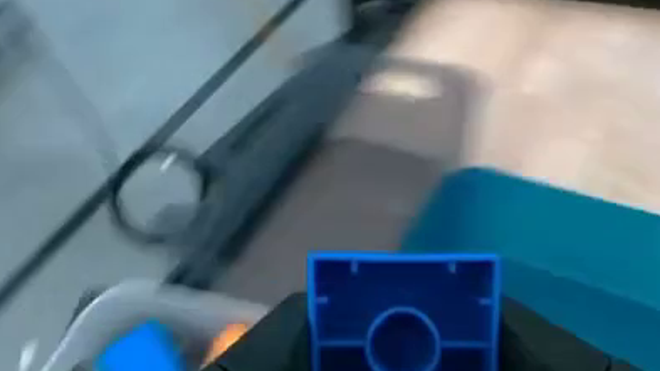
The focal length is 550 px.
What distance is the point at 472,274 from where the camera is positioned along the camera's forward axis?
9.1 centimetres

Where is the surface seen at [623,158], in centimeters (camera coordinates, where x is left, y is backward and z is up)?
(-21.2, -38.9, 1.9)

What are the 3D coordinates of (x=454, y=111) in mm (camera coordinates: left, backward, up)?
(-83, -368, 49)

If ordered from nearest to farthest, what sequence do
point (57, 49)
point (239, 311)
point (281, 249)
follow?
point (239, 311)
point (281, 249)
point (57, 49)

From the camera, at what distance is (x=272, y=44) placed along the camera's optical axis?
218.9cm

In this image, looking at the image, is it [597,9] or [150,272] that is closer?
[597,9]

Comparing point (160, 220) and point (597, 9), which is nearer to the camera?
point (597, 9)

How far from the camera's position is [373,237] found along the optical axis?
0.378 metres

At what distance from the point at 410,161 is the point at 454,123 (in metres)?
0.064

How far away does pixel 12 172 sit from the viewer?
6.285 ft

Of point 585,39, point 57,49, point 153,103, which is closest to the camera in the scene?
point 585,39

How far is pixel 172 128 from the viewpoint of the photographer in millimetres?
1925

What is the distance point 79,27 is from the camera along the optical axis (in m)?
2.576

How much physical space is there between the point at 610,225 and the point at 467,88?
12.1 cm

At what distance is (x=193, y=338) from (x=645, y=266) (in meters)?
0.249

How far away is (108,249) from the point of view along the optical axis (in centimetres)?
157.5

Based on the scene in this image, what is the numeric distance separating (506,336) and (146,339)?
8.95 inches

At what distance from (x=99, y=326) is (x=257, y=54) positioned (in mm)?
1980

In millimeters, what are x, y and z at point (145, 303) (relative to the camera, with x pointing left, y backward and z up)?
(95, -278, -61)

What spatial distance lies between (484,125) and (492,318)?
0.370 metres

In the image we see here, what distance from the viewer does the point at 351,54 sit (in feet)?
1.302

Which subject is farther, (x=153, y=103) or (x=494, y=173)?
(x=153, y=103)

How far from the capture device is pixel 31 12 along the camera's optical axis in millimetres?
2773
